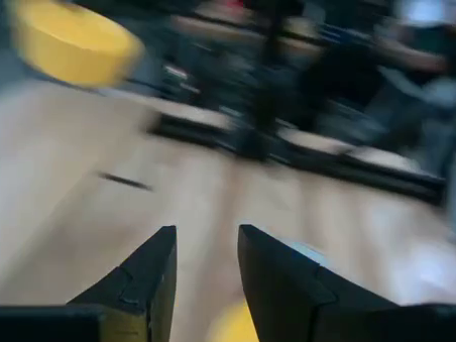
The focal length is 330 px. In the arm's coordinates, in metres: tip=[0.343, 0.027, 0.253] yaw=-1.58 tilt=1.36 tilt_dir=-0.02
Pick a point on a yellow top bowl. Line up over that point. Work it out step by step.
Yellow top bowl: at (74, 44)
Where the gripper would land: below the image
Error right in the image ~ -0.113 m
Error up in the image ~ 0.248 m
Image right, in the arm's axes = (cos(yaw), sin(yaw)) = (cos(-1.58), sin(-1.58)) = (-0.009, -1.000)
Image up, in the arm's axes = (-sin(yaw), cos(yaw)) = (1.000, -0.009)
Move = error right * image right + error up * image up = -0.113 * (-0.009, -1.000) + 0.248 * (1.000, -0.009) = (0.249, 0.111) m
Target = tip + move = (0.343, 0.027) + (0.249, 0.111) = (0.592, 0.138) m
Distance to move = sqrt(0.249**2 + 0.111**2) = 0.273 m
Already lined up (within 0.02 m)? 0.273 >= 0.02, so no
